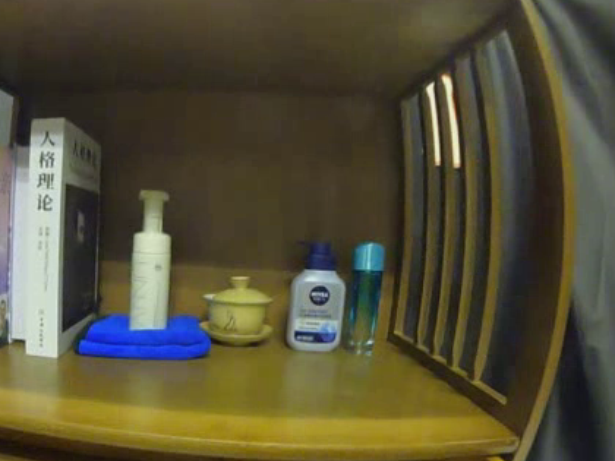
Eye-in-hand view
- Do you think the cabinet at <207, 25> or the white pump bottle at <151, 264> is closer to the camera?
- The cabinet
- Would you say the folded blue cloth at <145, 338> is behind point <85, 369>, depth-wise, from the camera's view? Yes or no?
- Yes
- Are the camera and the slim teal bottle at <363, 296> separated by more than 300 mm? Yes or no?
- Yes
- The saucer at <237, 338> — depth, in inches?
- 19.9 in
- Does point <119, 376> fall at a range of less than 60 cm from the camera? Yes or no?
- Yes
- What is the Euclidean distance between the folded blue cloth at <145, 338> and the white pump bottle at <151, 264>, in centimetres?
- 10.0 cm
